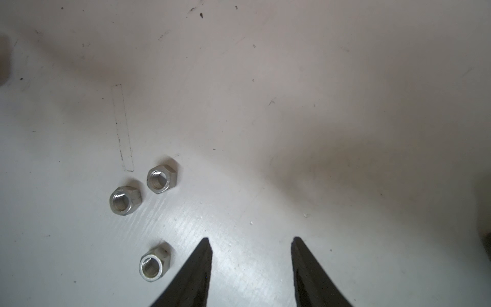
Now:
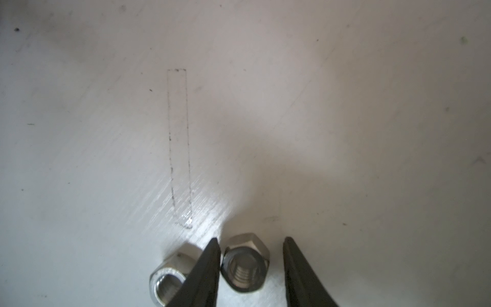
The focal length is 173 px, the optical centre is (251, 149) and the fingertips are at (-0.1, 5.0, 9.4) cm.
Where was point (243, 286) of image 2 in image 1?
[159, 187]
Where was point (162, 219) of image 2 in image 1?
[116, 169]
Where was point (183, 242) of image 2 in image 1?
[131, 179]
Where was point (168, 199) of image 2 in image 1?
[119, 157]
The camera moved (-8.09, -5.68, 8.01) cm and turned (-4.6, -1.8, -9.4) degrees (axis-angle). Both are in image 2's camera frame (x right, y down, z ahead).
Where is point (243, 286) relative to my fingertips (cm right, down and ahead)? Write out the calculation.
Match in image 1: (159, 187)
Lens distortion: small
Without the rotation = (159, 187) rotated by (4.6, 1.8, 9.4) degrees = (163, 158)
Disparity in y = 158 − 286 = -128 px
Pixels from centre = 158 − 149 = 9 px
Depth = (focal length × move down − pixels from centre × move ahead) / disparity = (173 × (-5.68) − 9 × 8.01) / (-128) = (-982.64 − 72.09) / (-128) = -1054.73 / (-128) = 8.2 cm
Right of the camera ≈ -0.4 cm
Down from the camera ≈ 6.1 cm
Offset = (right, down, depth) − fingertips = (-0.4, 6.1, 8.2) − (-0.1, 5.0, 9.4) = (-0.3, 1.1, -1.2) cm
Between the fingers? yes
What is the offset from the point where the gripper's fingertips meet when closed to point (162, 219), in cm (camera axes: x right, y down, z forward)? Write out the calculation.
Match in image 1: (116, 169)
Lens distortion: small
Without the rotation = (116, 169) rotated by (4.6, 1.8, 9.4) degrees = (124, 133)
Disparity in y = 133 − 219 = -86 px
Pixels from centre = 133 − 149 = -16 px
Depth = (focal length × move down − pixels from centre × move ahead) / disparity = (173 × (-5.68) − (-16) × 8.01) / (-86) = (-982.64 − (-128.16)) / (-86) = -854.48 / (-86) = 9.9 cm
Right of the camera ≈ -5.1 cm
Down from the camera ≈ 3.8 cm
Offset = (right, down, depth) − fingertips = (-5.1, 3.8, 9.9) − (-0.1, 5.0, 9.4) = (-5.0, -1.2, 0.5) cm
Between the fingers? no
